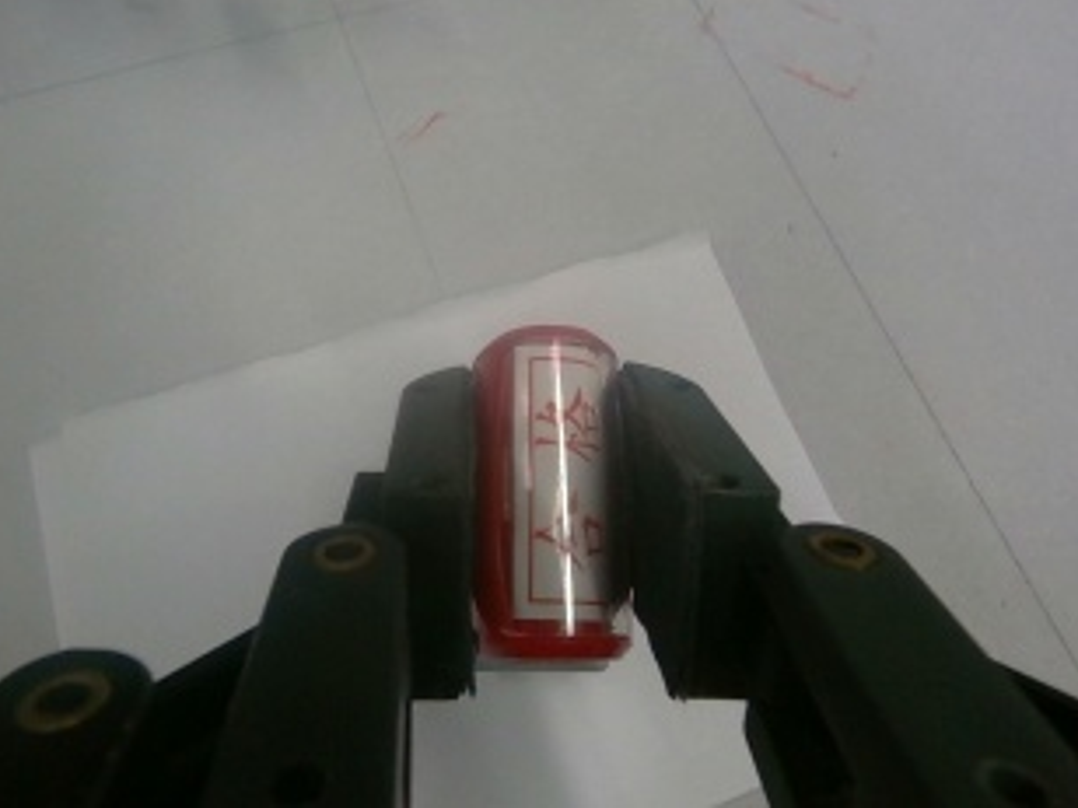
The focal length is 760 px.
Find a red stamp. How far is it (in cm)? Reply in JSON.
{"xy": [544, 484], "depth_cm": 9.4}
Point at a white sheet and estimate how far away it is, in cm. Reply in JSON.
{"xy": [246, 456], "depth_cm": 15.3}
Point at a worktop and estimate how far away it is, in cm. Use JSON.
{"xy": [964, 180], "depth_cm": 18.5}
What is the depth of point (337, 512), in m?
0.150
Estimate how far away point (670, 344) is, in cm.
16.5
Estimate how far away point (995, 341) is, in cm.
17.0
